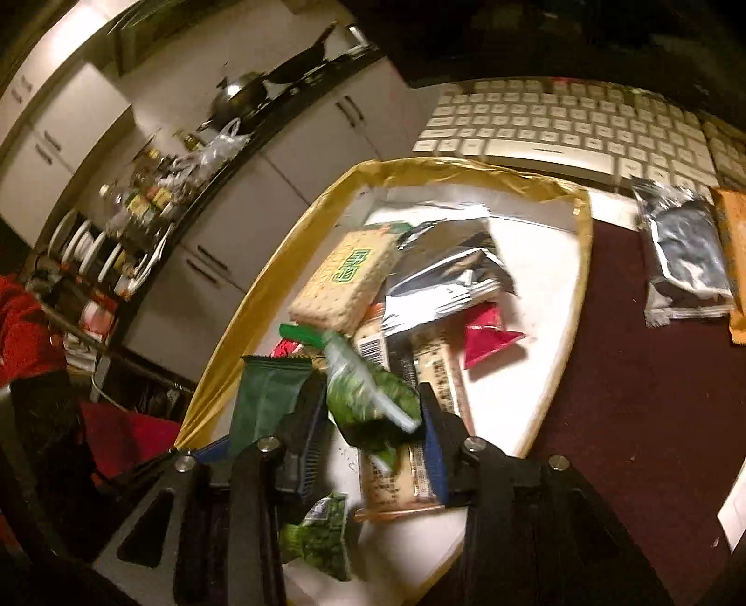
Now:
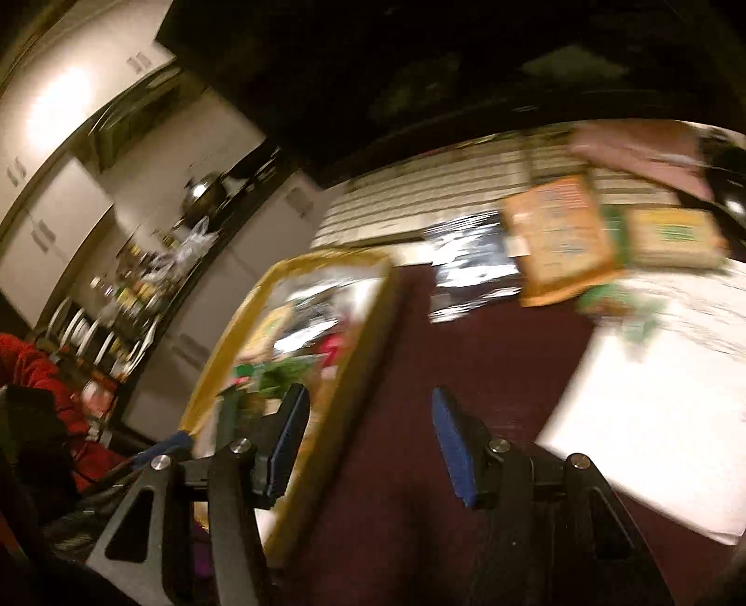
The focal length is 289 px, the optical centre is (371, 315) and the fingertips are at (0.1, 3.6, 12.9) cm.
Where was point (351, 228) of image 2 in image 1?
[480, 138]
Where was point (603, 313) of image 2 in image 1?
out of view
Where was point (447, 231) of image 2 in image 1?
[651, 195]
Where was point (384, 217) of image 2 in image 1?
[535, 138]
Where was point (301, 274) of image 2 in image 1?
[397, 186]
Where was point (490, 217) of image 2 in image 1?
[698, 201]
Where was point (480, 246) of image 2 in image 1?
[693, 236]
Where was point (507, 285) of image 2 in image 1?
[723, 305]
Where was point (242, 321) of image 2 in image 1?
[299, 243]
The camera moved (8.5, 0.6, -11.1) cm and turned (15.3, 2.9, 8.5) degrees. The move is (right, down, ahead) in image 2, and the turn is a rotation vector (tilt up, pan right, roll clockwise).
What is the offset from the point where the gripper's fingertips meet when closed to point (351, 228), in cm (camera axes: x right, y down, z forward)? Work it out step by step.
In image 1: (480, 138)
Lens distortion: too large to triangulate
Depth ≈ 34.3 cm
Right of the camera ≈ -2.4 cm
Down from the camera ≈ -10.7 cm
Offset = (right, down, depth) - fingertips = (-2.4, -10.7, 34.3) - (0.1, 3.6, 12.9) = (-2.5, -14.3, 21.4) cm
Would the fingertips close on that exact spot? no
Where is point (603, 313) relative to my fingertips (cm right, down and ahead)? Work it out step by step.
In image 1: out of view, so can't triangulate
Depth ≈ 13.9 cm
Right of the camera ≈ 14.8 cm
Down from the camera ≈ -0.1 cm
Offset = (right, down, depth) - fingertips = (14.8, -0.1, 13.9) - (0.1, 3.6, 12.9) = (14.7, -3.7, 1.0) cm
Would the fingertips close on that exact spot? no
